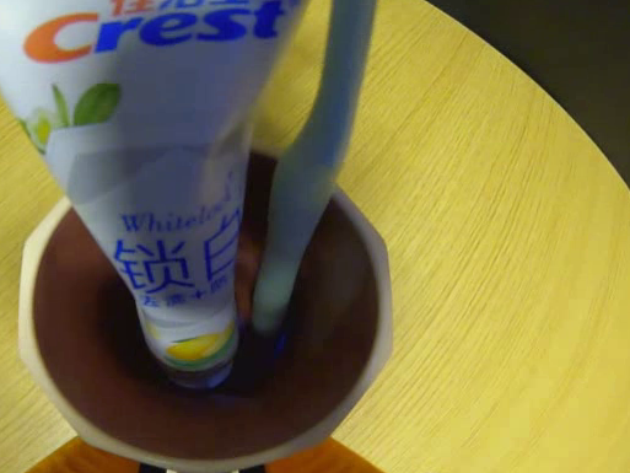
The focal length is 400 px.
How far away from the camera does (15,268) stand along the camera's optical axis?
15.7 cm

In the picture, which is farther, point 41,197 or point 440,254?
point 440,254

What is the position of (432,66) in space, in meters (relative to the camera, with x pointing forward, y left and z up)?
(0.276, -0.101, 0.144)

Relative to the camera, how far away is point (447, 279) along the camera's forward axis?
226 mm

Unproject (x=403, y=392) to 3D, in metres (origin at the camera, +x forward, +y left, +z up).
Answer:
(0.201, -0.054, -0.095)

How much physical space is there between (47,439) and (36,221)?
132mm

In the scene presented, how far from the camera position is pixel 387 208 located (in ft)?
0.74

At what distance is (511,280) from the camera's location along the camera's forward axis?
0.24 meters

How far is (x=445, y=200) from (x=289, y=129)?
0.356 feet

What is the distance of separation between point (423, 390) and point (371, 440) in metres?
0.04

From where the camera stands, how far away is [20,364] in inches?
5.73

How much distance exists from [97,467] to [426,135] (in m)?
0.26

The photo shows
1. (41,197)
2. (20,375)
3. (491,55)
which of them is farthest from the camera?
(491,55)

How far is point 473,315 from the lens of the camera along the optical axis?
226 mm

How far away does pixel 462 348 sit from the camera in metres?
0.22

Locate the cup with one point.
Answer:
(343, 359)

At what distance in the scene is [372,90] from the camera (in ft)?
0.82

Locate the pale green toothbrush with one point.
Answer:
(324, 125)

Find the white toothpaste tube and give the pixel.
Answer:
[134,64]

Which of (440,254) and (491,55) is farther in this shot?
(491,55)
